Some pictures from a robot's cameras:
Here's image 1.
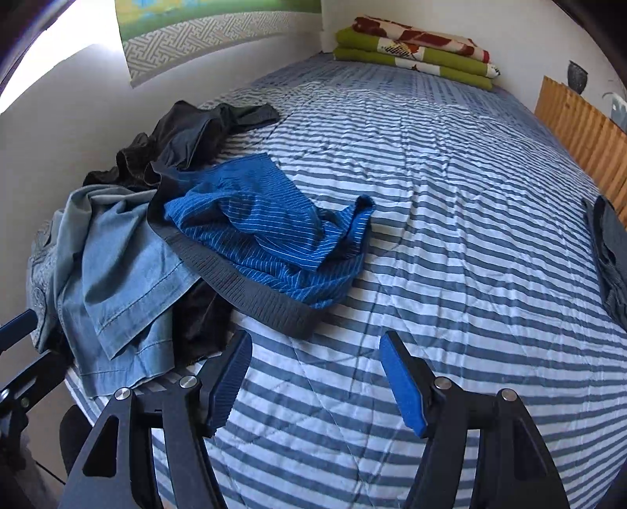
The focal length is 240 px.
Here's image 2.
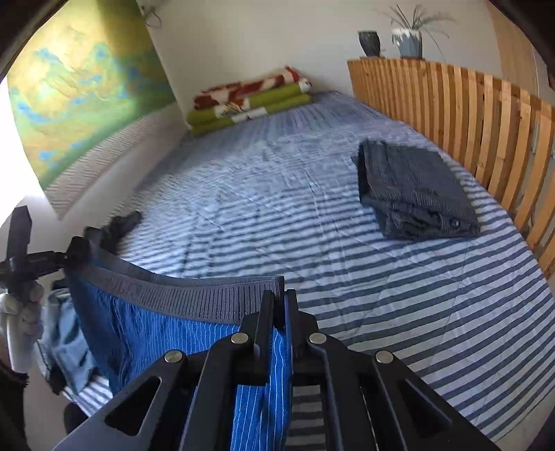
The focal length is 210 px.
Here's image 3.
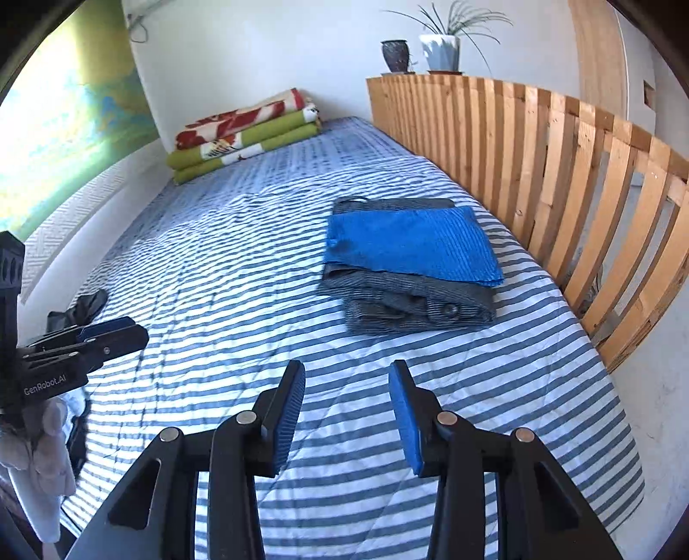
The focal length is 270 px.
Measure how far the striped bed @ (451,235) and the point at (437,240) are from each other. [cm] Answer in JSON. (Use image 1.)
{"answer_cm": 2.2}
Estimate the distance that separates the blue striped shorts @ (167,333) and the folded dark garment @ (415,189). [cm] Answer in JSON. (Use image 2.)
{"answer_cm": 38.9}
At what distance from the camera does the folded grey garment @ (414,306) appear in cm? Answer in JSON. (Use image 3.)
{"answer_cm": 30.0}
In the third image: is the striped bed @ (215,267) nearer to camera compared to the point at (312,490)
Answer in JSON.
{"answer": false}
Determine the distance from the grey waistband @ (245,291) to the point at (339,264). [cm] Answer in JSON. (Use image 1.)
{"answer_cm": 8.9}
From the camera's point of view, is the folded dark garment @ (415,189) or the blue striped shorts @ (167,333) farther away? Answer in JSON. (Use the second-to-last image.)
{"answer": "folded dark garment"}
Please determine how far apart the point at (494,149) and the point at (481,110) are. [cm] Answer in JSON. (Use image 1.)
{"answer_cm": 38.1}
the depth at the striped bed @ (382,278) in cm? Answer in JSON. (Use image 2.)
{"answer_cm": 27.1}
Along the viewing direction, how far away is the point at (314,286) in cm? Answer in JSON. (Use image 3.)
{"answer_cm": 39.6}
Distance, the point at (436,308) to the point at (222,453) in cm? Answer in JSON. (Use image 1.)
{"answer_cm": 23.8}
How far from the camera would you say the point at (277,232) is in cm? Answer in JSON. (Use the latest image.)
{"answer_cm": 52.3}
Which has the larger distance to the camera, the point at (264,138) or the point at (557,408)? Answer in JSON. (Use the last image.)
{"answer": "point at (264,138)"}
